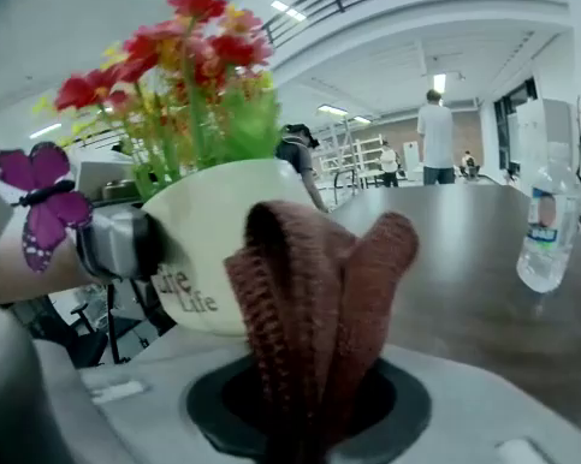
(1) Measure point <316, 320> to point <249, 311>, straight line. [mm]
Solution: ~26 millimetres
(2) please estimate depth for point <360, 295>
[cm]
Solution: ~6.3 centimetres
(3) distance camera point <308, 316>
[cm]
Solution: ~6.0 centimetres
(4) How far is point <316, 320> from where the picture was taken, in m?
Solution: ~0.059 metres
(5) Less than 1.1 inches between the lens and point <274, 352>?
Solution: no
